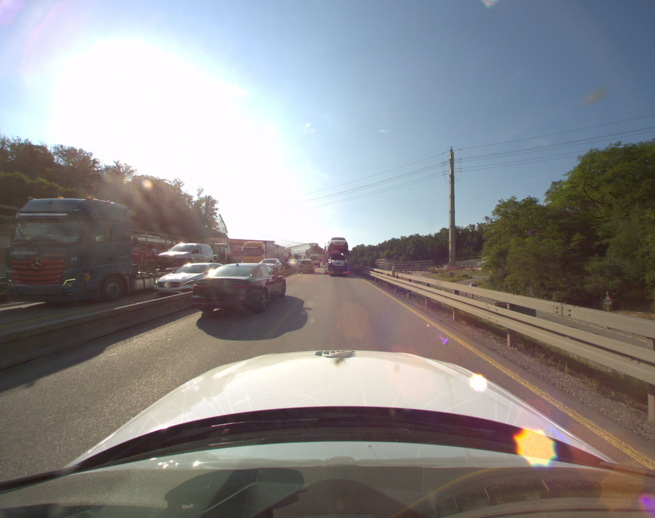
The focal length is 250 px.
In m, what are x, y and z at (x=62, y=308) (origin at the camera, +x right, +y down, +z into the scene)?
(-8.81, 1.65, 8.00)

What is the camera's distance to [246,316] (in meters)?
5.68

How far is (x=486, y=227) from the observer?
75.1 metres

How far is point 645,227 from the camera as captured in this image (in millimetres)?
30775

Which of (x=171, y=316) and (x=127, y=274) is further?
(x=127, y=274)

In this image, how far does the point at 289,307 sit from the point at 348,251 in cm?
1616

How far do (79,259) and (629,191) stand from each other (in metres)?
68.8

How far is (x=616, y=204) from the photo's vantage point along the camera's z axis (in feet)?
126

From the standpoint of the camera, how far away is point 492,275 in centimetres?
6039

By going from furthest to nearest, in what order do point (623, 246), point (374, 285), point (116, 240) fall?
point (623, 246) → point (374, 285) → point (116, 240)

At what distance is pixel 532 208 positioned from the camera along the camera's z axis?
197ft

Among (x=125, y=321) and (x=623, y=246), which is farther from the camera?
(x=623, y=246)

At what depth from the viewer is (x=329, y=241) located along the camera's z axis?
25.7 meters

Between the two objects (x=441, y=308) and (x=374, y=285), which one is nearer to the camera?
(x=441, y=308)

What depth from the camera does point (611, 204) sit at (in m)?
44.1

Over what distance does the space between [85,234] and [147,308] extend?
4.67m

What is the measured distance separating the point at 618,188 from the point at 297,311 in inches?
2360

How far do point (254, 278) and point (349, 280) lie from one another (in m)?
11.4

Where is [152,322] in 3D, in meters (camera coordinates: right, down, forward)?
(-4.41, 1.58, 6.03)

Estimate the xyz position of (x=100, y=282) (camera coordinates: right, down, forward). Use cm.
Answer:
(-833, 90, 880)

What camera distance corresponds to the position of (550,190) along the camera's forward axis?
61.6 metres

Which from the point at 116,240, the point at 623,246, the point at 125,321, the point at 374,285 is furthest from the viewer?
the point at 623,246

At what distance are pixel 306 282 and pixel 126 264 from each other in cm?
930
